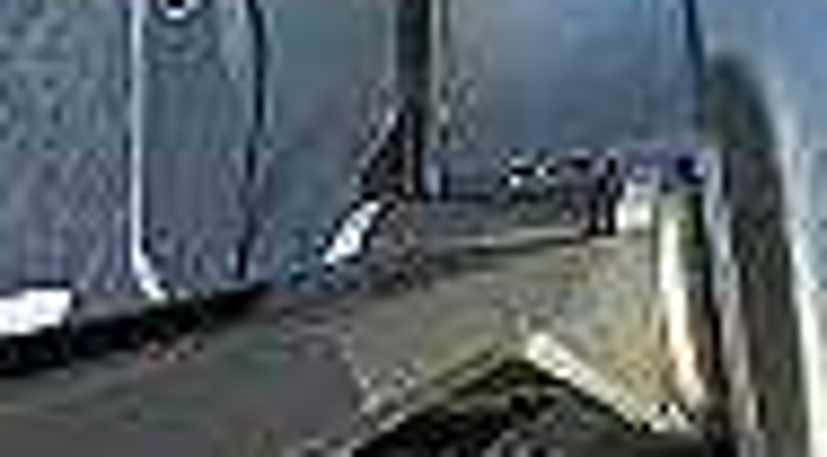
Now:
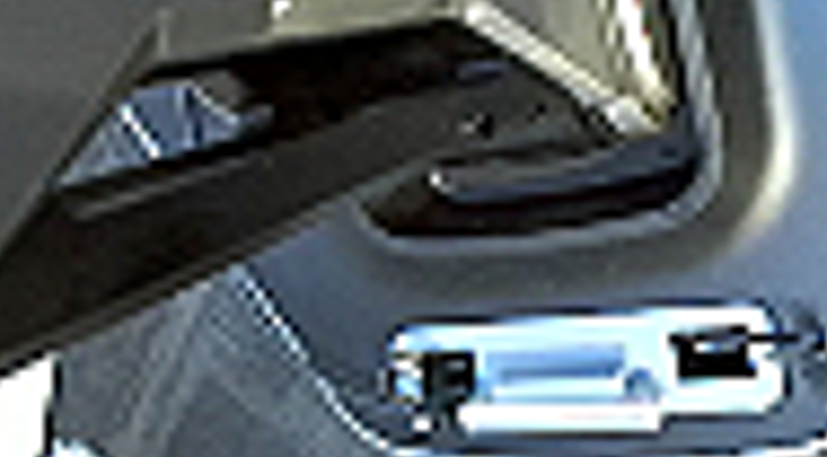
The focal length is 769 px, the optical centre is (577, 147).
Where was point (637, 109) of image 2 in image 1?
[681, 421]
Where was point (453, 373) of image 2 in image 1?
out of view
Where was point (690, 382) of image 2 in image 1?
out of view
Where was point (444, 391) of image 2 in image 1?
out of view
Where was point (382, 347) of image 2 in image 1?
out of view
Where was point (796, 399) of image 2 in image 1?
out of view
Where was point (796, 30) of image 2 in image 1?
out of view
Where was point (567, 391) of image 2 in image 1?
out of view
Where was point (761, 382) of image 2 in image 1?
out of view
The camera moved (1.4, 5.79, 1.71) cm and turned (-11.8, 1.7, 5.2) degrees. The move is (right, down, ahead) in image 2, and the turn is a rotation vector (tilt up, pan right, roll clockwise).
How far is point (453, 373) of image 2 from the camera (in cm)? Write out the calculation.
Match in image 1: out of view, so can't triangulate
Depth by eye ≈ 45.6 cm
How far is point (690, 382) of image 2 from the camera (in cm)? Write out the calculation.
Match in image 1: out of view, so can't triangulate
Depth by eye ≈ 40.3 cm
